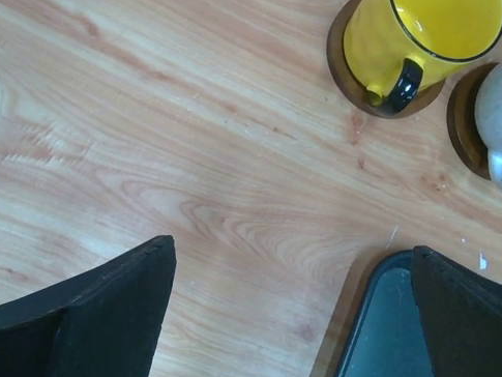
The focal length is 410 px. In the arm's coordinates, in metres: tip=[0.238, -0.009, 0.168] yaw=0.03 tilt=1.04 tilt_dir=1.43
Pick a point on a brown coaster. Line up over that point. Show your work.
Brown coaster: pixel (350, 86)
Where the gripper would land: (232, 255)
Error right in the image ≈ 0.086 m
Error up in the image ≈ 0.137 m
Image right, in the arm's axes = (cos(yaw), sin(yaw)) = (cos(0.03), sin(0.03)) = (1.000, 0.030)
Image up, in the arm's axes = (-sin(yaw), cos(yaw)) = (-0.030, 1.000)
Move = error right × image right + error up × image up = 0.086 × (1.000, 0.030) + 0.137 × (-0.030, 1.000) = (0.082, 0.140) m
Target = tip + move = (0.238, -0.009) + (0.082, 0.140) = (0.320, 0.131) m
Distance to move = √(0.082² + 0.140²) = 0.162 m
Lined up already (within 0.02 m)? 0.162 ≥ 0.02, so no
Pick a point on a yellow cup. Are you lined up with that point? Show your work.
Yellow cup: pixel (430, 17)
Where the gripper would land: (232, 255)
Error right in the image ≈ 0.144 m
Error up in the image ≈ 0.195 m
Image right, in the arm's axes = (cos(yaw), sin(yaw)) = (cos(0.03), sin(0.03)) = (1.000, 0.030)
Image up, in the arm's axes = (-sin(yaw), cos(yaw)) = (-0.030, 1.000)
Move = error right × image right + error up × image up = 0.144 × (1.000, 0.030) + 0.195 × (-0.030, 1.000) = (0.138, 0.199) m
Target = tip + move = (0.238, -0.009) + (0.138, 0.199) = (0.376, 0.190) m
Distance to move = √(0.138² + 0.199²) = 0.242 m
Lined up (within 0.02 m)? 0.242 ≥ 0.02, so no
